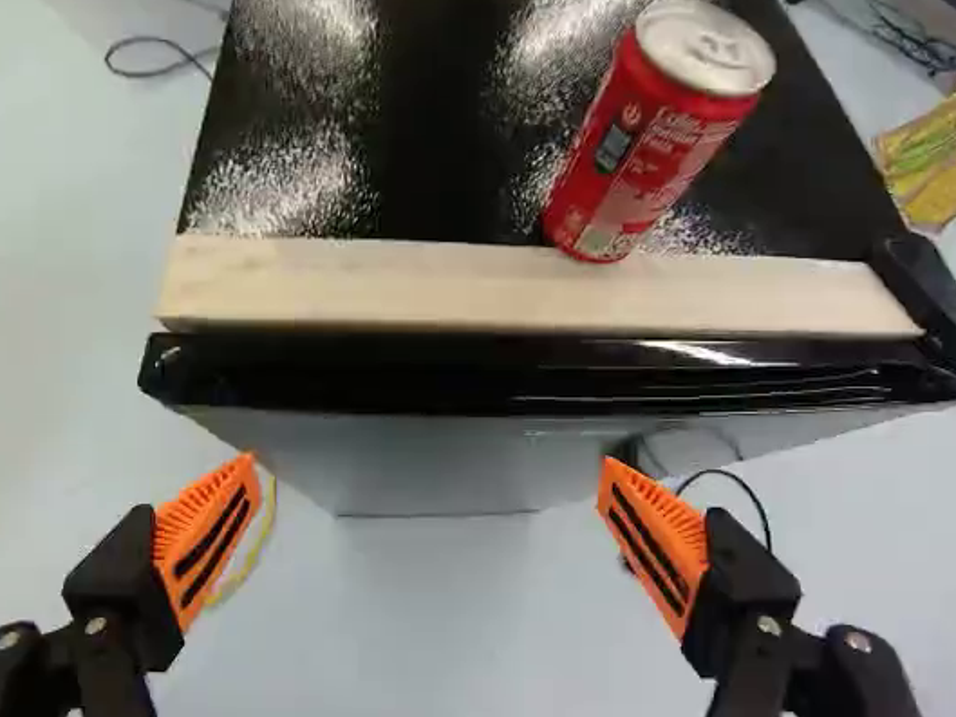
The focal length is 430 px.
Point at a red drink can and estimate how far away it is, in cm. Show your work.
Position in the image: (662, 130)
Endpoints: (591, 102), (705, 164)
Size in pixels = √((705 − 591)² + (164 − 102)²) = 130 px
Real size ≈ 5.5 cm
Depth = focal length × real size ÷ size in pixels = 430 × 5.5 ÷ 130 = 18.2 cm
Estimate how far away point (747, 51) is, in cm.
16.1
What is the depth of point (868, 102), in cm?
173.3
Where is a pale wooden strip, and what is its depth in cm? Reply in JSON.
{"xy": [519, 291], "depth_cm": 23.4}
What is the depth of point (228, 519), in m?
0.155
